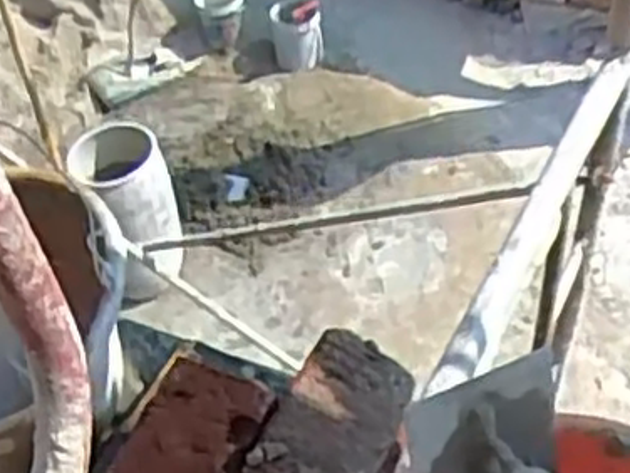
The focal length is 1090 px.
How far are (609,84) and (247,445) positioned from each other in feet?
2.784

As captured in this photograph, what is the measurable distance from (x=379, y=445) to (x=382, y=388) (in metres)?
0.052

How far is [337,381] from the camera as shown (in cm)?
94.7

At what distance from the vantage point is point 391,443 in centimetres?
92.6

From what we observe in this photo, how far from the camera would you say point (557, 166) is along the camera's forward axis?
4.706 feet

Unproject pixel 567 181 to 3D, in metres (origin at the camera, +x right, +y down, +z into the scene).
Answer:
(0.332, -0.071, 1.450)

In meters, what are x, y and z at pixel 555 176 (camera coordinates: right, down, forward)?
(0.310, -0.076, 1.419)

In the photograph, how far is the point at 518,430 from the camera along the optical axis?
0.796m

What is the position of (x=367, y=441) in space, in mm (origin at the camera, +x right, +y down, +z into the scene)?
(45, 175, 926)

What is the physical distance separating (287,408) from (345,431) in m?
0.054

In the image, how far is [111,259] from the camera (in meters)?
0.944

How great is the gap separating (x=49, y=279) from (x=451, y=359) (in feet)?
2.641

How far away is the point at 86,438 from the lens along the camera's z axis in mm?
503

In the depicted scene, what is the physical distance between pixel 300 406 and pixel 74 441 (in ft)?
1.461

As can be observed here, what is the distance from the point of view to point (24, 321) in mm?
458

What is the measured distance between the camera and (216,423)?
0.925m

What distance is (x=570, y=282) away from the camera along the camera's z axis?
5.820 feet
